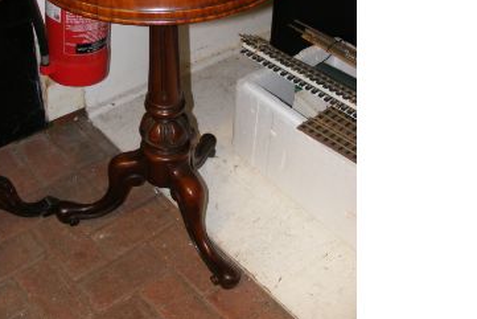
Looking at this photo, what's the depth of the tripod leg at column 115, row 191 in m? Number only. 2.29
The red fire extinguisher is how far from the camera in m? Number only. 2.27
Who is nearer to the camera, the surface at column 19, row 136 or the surface at column 305, row 270? surface at column 305, row 270
the depth at the surface at column 330, row 212 in m? Number only. 2.27
Report the depth value at the table foot at column 197, row 227. Measure in m. Number only. 2.16
Please tell me the depth of the surface at column 251, row 193 as seen from the camera. Measure in m. Number only. 2.42
What distance separates the table foot at column 197, row 227 from the red fire extinguisher at column 69, row 29 in m? Number only. 0.56
